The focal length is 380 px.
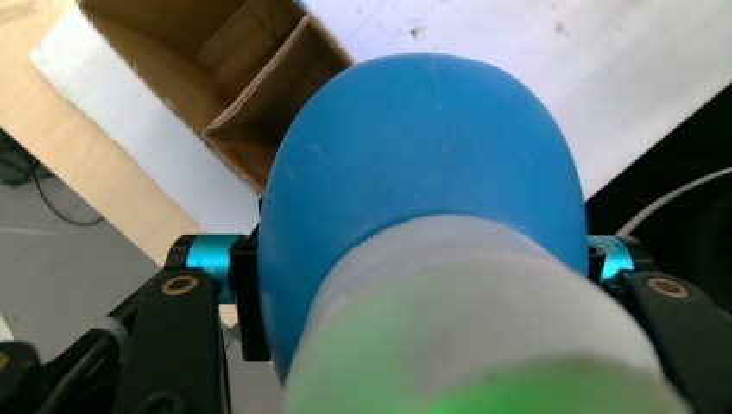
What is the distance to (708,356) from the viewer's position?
0.065m

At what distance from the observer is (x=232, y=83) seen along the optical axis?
0.381 metres

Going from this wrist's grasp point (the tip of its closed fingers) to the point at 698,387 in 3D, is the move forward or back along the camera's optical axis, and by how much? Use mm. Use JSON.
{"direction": "back", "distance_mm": 52}

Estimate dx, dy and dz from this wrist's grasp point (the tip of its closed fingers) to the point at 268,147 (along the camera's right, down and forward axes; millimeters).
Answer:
(-96, -55, 219)

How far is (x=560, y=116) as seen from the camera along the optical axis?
0.389 meters

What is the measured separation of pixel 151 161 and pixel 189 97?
0.179 meters

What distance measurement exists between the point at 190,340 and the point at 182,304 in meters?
0.012

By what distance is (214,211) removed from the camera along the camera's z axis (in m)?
0.416

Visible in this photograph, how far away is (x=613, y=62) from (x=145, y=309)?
17.89 inches

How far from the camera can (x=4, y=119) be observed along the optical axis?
0.401 metres

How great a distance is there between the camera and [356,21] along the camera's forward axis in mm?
366

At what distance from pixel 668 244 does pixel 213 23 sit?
588 millimetres

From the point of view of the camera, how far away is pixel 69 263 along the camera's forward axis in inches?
46.84

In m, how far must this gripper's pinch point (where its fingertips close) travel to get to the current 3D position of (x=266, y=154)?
0.225

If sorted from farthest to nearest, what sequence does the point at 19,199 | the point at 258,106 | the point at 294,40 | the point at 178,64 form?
the point at 19,199 > the point at 178,64 > the point at 258,106 > the point at 294,40

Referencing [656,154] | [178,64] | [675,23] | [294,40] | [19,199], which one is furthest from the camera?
[19,199]

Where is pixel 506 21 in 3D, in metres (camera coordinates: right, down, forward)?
(0.138, -0.183, 0.367)

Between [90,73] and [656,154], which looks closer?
[90,73]

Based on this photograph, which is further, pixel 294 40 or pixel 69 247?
pixel 69 247

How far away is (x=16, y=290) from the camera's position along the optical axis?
3.979ft

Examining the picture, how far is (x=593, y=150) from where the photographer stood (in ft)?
1.304

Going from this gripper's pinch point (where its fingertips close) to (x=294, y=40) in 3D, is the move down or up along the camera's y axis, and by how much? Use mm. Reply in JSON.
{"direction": "up", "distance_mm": 98}

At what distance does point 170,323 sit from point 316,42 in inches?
9.99

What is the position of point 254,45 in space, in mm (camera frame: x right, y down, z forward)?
(-112, -162, 374)

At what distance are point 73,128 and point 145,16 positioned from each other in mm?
213

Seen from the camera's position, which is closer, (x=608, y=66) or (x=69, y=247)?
(x=608, y=66)

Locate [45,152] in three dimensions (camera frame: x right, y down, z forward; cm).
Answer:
(-35.5, -6.0, 41.2)
